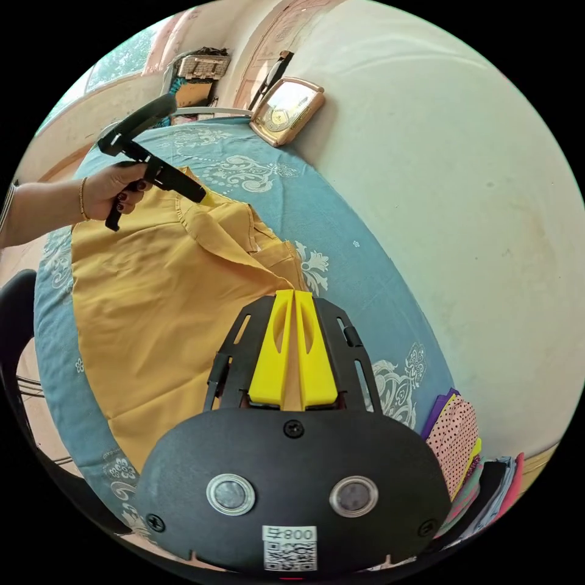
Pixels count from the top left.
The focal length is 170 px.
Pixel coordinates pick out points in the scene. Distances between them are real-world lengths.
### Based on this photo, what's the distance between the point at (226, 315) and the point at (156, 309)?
Around 11.6cm.

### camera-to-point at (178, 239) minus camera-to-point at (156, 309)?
Around 5.2cm.

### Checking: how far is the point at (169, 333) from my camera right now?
Around 21.2cm.

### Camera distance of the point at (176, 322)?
Around 22.3cm.

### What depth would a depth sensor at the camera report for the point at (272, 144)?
Around 58.0cm.

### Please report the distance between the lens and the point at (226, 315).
Around 26.2cm.

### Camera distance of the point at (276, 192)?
Around 43.8cm.

